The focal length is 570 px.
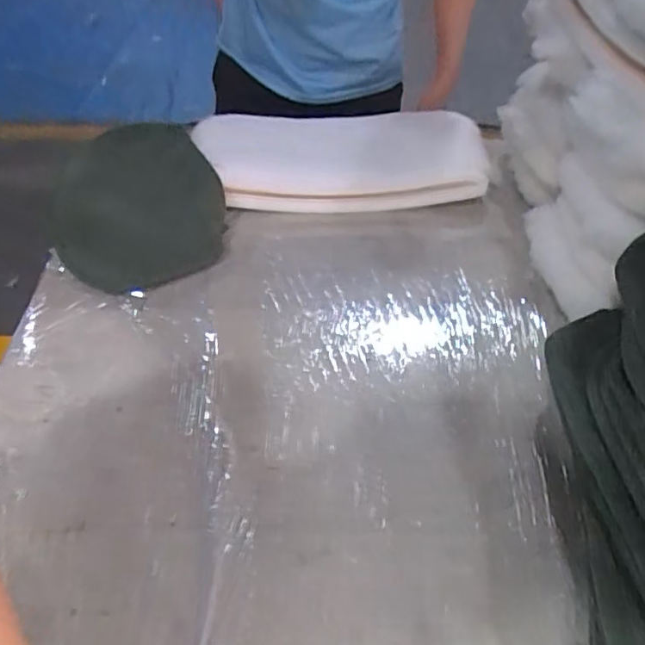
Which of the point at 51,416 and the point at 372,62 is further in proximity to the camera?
the point at 372,62

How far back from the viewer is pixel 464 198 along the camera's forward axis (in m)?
0.877

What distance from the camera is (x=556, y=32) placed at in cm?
73.6

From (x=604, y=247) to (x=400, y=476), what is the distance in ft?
1.121

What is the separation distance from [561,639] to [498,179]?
28.55 inches

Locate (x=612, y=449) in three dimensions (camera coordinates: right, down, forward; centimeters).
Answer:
(26.1, 11.4, 50.7)

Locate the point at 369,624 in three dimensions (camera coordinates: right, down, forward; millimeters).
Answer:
(40, 261, 488)

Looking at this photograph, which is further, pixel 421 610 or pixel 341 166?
pixel 341 166

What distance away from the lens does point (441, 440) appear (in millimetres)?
612

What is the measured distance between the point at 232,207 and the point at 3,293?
1409mm

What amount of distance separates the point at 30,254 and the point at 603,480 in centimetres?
186.5

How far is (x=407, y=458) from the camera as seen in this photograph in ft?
1.974

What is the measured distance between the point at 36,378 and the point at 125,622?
307 millimetres

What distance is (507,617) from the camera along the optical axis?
494 millimetres

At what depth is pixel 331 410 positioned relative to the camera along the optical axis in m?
0.648

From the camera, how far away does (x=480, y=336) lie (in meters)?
0.726

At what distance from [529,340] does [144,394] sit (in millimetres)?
478

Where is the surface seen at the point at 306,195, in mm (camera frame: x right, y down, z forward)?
(-24, -200, 892)

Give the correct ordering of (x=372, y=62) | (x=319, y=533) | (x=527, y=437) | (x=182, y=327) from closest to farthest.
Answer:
(x=319, y=533), (x=527, y=437), (x=182, y=327), (x=372, y=62)

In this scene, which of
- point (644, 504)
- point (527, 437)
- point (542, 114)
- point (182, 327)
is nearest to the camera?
point (644, 504)

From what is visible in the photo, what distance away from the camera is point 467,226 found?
88.4 centimetres

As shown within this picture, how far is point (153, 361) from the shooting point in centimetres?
68.8

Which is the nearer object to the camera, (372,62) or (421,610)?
(421,610)
